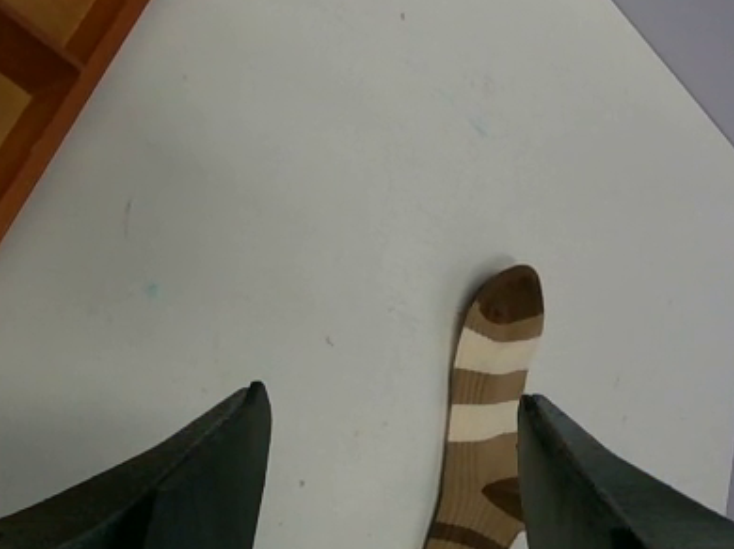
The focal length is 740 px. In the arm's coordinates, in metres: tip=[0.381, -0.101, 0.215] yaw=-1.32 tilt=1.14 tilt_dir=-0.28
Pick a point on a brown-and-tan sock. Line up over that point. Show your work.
Brown-and-tan sock: at (480, 519)
Spot straight below the gripper: (24, 367)
Offset right in the image ≈ 0.283 m
Offset up in the image ≈ -0.107 m
Image right, in the arm's axes = (cos(yaw), sin(yaw)) = (cos(-1.32), sin(-1.32)) = (0.248, -0.969)
Image up, in the arm's axes = (-sin(yaw), cos(yaw)) = (0.969, 0.248)
Move = offset right × image right + offset up × image up = 0.283 × (0.248, -0.969) + (-0.107) × (0.969, 0.248) = (-0.033, -0.301) m
Goal = tip + move = (0.381, -0.101) + (-0.033, -0.301) = (0.348, -0.402) m
Length of the move = √((-0.033)² + (-0.301)²) = 0.303 m
Lined up to begin with (within 0.02 m)? 0.303 ≥ 0.02, so no
